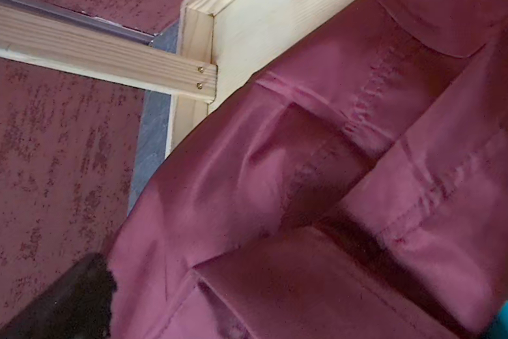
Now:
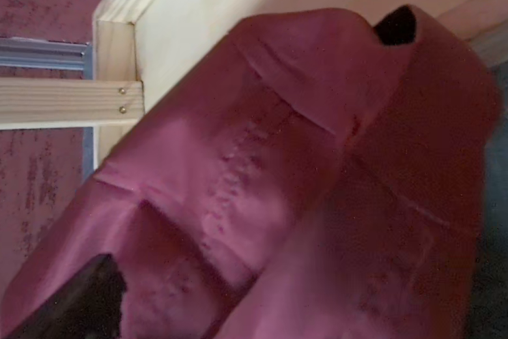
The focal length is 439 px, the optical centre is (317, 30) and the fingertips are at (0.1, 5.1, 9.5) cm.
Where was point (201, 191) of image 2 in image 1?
[350, 91]
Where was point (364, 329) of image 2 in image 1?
[501, 139]
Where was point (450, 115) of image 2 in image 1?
out of view
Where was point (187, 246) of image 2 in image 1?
[333, 129]
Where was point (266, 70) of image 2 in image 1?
[400, 17]
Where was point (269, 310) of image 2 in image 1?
[437, 130]
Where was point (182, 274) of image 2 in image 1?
[332, 144]
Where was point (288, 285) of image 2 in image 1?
[456, 112]
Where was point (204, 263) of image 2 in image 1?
[347, 140]
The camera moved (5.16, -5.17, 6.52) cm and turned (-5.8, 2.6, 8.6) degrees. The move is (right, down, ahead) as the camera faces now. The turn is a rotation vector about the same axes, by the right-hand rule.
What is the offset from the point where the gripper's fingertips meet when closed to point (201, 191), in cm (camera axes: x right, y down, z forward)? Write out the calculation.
Match in image 1: (350, 91)
Lens distortion: small
With the camera's turn undone = (350, 91) rotated by (5.8, -2.6, -8.6) degrees = (335, 42)
Disparity in y = 42 - 191 = -149 px
Pixels from centre = 42 - 30 = 12 px
Depth = (focal length * move down - pixels from centre * move ahead) / disparity = (439 * (-5.17) - 12 * 6.52) / (-149) = (-2269.63 - 78.24) / (-149) = -2347.87 / (-149) = 15.8 cm
Right of the camera ≈ -4.2 cm
Down from the camera ≈ 5.4 cm
From the fingertips = (right, down, depth) - fingertips = (-4.2, 5.4, 15.8) - (0.1, 5.1, 9.5) = (-4.3, 0.3, 6.3) cm
Is that point where the fingertips would close? no
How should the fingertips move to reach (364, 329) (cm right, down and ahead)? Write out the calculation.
Match in image 1: (501, 139)
Lens distortion: small
With the camera's turn undone = (501, 139) rotated by (5.8, -2.6, -8.6) degrees = (486, 65)
Disparity in y = 65 - 329 = -264 px
Pixels from centre = 65 - 30 = 35 px
Depth = (focal length * move down - pixels from centre * move ahead) / disparity = (439 * (-5.17) - 35 * 6.52) / (-264) = (-2269.63 - 228.2) / (-264) = -2497.83 / (-264) = 9.5 cm
Right of the camera ≈ 1.0 cm
Down from the camera ≈ 6.0 cm
From the fingertips = (right, down, depth) - fingertips = (1.0, 6.0, 9.5) - (0.1, 5.1, 9.5) = (0.9, 0.9, 0.0) cm
Is that point where the fingertips would close? yes
